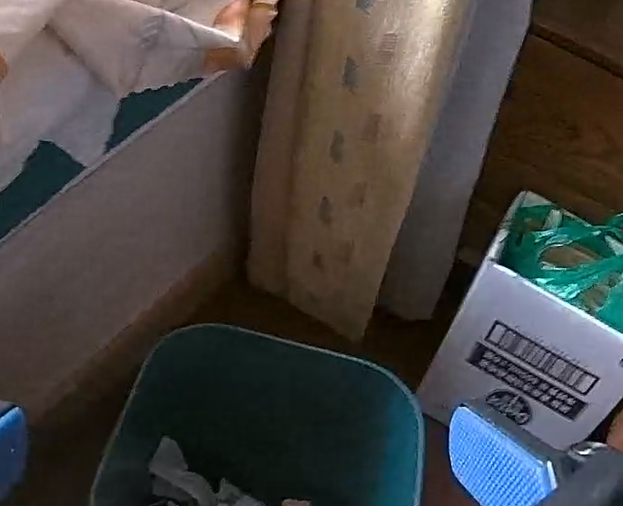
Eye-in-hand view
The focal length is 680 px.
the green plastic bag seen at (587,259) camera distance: 69.3 cm.
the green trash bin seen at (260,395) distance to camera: 59.3 cm.
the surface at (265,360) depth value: 56.4 cm.
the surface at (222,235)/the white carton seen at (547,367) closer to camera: The white carton seen at (547,367).
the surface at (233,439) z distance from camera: 63.2 cm.
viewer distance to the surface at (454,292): 93.5 cm.
